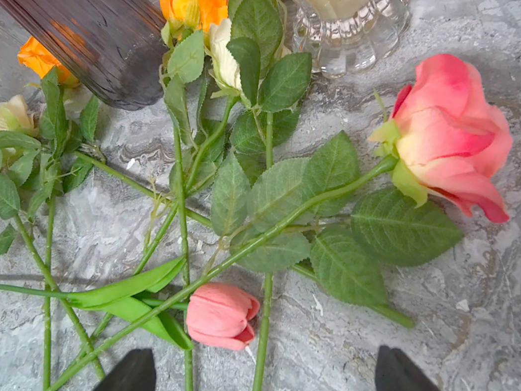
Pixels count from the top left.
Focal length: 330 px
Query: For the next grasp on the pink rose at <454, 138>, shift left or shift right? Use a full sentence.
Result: With respect to the fingers, the pink rose at <454, 138> is located on the right.
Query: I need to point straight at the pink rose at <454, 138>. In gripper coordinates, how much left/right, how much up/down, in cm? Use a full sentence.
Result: To line the gripper up with the pink rose at <454, 138> in its own frame, it should move 9.0 cm right and 3.0 cm up.
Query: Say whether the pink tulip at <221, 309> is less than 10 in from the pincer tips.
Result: Yes
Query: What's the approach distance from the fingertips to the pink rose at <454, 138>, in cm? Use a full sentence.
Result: The forward distance from the fingertips along the approach axis to the pink rose at <454, 138> is 9.2 cm.
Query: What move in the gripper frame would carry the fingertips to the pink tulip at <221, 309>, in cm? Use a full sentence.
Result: Measured from the fingertips in gripper coordinates, the pink tulip at <221, 309> lies 3.0 cm left, 7.5 cm down and 8.9 cm forward.
